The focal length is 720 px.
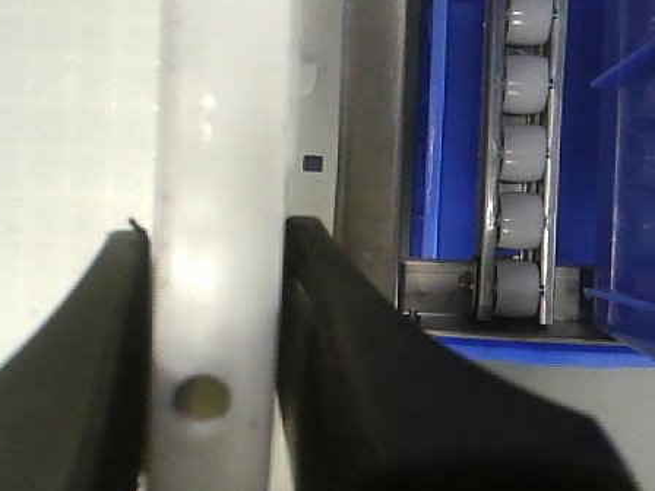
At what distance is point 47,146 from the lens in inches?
11.63

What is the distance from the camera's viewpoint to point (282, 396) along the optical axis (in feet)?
0.35

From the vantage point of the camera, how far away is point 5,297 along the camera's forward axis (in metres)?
0.30

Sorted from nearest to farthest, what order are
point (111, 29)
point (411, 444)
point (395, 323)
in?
1. point (411, 444)
2. point (395, 323)
3. point (111, 29)

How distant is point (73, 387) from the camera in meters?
0.07

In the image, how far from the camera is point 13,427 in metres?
0.07

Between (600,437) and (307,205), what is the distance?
0.27m

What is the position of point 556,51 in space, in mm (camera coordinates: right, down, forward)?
(113, -96, 350)

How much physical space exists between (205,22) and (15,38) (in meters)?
0.23

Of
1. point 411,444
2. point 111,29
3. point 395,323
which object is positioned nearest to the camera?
point 411,444

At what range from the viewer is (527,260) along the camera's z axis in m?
0.35

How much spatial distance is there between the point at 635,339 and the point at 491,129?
0.12 meters

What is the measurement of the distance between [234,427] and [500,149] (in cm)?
28.5

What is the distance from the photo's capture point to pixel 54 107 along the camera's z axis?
11.62 inches

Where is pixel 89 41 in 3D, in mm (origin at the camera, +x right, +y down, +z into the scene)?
(-94, -81, 294)

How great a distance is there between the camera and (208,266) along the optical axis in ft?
0.32

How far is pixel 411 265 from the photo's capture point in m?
0.35

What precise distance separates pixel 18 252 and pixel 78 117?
0.191 ft

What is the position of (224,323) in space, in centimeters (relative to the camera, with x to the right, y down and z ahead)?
(-1.4, 1.0, 9.8)

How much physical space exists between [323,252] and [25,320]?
0.23 meters

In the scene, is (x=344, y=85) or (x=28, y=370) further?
(x=344, y=85)

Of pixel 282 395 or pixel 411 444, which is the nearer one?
pixel 411 444

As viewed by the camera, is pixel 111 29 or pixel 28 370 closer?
pixel 28 370
